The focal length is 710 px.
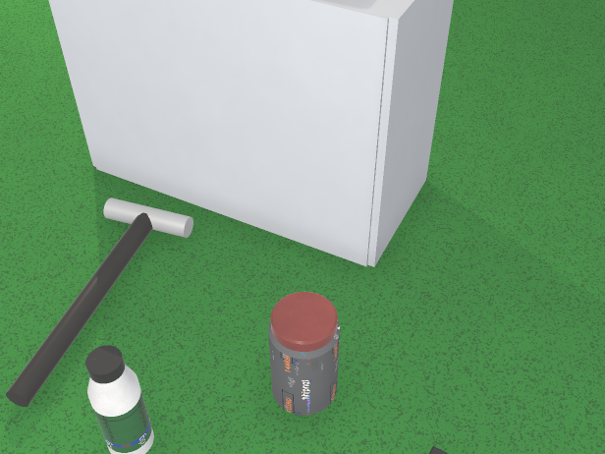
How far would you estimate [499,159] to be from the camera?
1.000 m

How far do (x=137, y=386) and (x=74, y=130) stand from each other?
542mm

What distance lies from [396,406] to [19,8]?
3.399ft

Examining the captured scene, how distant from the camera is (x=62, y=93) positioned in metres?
1.119

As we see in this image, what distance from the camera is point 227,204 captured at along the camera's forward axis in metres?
0.903

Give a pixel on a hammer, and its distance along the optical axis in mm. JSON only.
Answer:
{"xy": [95, 290], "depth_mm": 799}

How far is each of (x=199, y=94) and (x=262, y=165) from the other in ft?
0.348

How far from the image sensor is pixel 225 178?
34.33 inches

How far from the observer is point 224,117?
2.642ft

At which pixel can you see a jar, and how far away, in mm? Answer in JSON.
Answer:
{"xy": [303, 352], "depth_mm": 638}

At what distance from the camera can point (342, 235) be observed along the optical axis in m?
0.839

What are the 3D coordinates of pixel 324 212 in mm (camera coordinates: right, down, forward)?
(26, -17, 828)

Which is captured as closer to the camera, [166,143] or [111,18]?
[111,18]

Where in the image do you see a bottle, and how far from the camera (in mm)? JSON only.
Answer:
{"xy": [118, 404], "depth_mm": 614}

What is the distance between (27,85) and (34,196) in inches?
10.74

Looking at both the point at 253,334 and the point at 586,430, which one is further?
the point at 253,334

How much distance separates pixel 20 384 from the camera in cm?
70.9

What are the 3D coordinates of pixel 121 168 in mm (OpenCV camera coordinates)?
(-242, -78, 959)

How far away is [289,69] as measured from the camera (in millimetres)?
718
